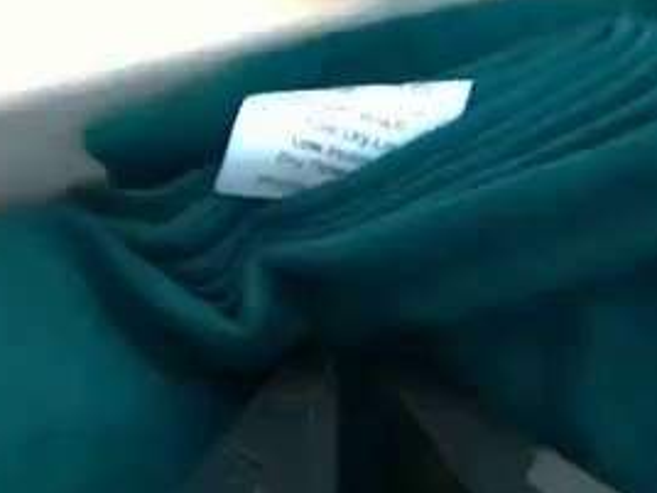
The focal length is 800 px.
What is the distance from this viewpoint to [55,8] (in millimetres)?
194

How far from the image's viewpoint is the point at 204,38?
19.2 centimetres

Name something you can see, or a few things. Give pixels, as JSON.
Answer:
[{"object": "folded teal cloth", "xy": [604, 288]}]

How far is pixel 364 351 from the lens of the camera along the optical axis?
0.10 metres

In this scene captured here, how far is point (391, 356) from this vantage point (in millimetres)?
100

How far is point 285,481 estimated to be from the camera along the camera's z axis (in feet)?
0.22

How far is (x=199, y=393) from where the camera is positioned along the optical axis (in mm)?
107

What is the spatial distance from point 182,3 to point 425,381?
137 mm

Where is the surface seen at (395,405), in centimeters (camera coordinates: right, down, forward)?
(0.7, 1.8, 8.9)

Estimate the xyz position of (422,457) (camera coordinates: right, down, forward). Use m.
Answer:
(0.009, 0.021, 0.080)

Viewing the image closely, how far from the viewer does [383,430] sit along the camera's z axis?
0.09m

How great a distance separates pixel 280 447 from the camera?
2.87 inches

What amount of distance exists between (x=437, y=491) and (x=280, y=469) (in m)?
0.02
